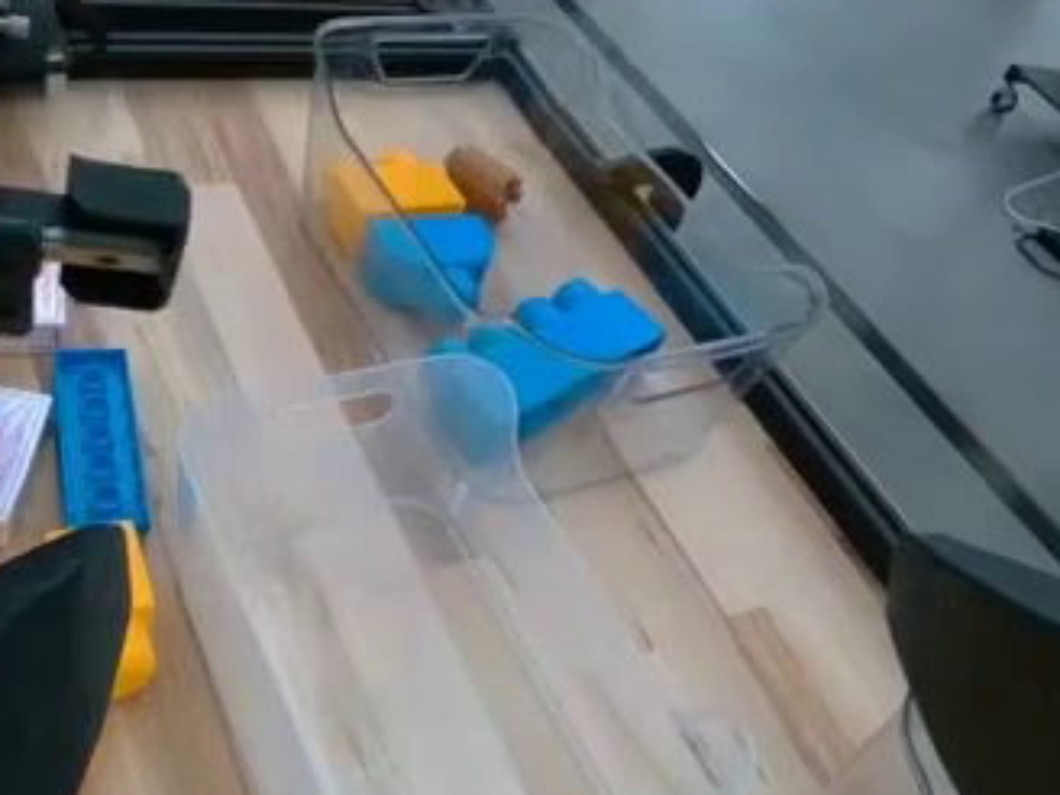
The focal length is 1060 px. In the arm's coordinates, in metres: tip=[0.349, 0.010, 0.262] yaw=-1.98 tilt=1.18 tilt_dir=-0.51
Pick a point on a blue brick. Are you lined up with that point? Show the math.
Blue brick: pixel (95, 437)
Spot straight below the gripper: below the image
Offset right in the image ≈ -0.087 m
Offset up in the image ≈ 0.237 m
Image right, in the arm's axes = (cos(yaw), sin(yaw)) = (cos(-1.98), sin(-1.98)) = (-0.398, -0.917)
Image up, in the arm's axes = (-sin(yaw), cos(yaw)) = (0.917, -0.398)
Move = offset right × image right + offset up × image up = -0.087 × (-0.398, -0.917) + 0.237 × (0.917, -0.398) = (0.252, -0.015) m
Target = tip + move = (0.349, 0.010) + (0.252, -0.015) = (0.601, -0.005) m
Distance to move = √(0.252² + (-0.015)²) = 0.252 m
Lined up (within 0.02 m)? 0.252 ≥ 0.02, so no
